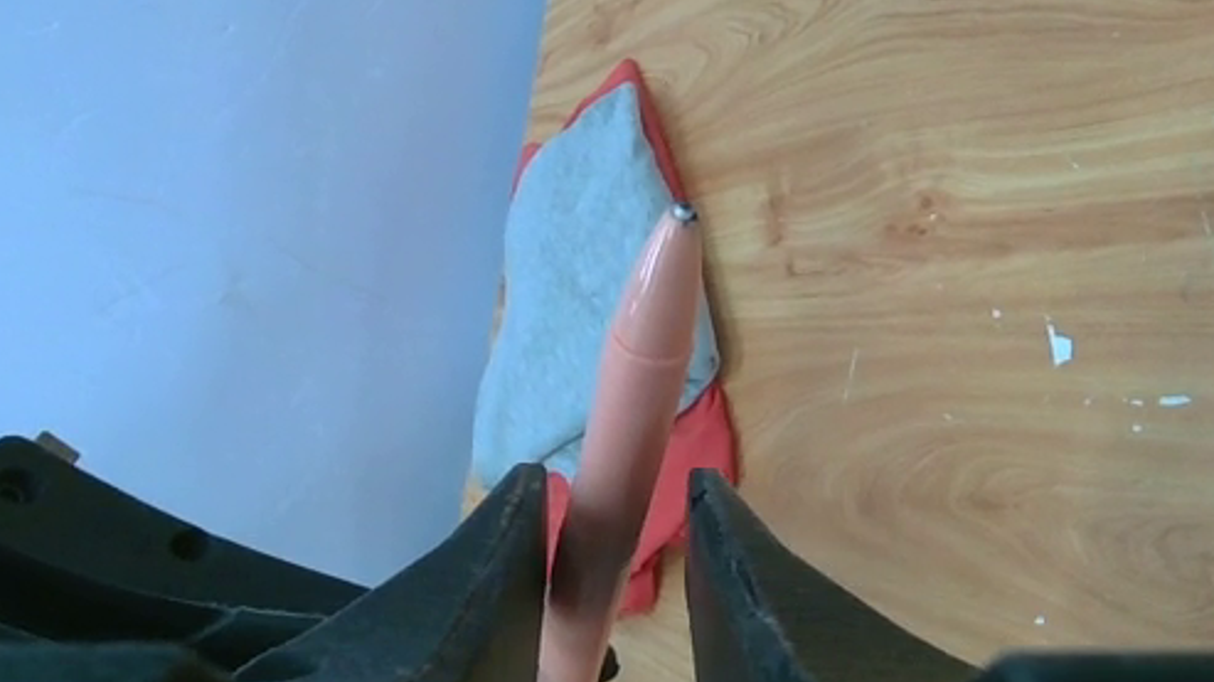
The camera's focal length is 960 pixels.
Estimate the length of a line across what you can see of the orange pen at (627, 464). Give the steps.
Actual size ≈ 1.2 cm
Endpoints: (581, 453), (657, 472)
Size in the image = sqrt((657 - 581)^2 + (472 - 453)^2) = 78 px
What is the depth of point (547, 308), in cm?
52.9
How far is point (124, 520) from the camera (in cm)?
17.7
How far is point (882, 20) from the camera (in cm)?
40.3
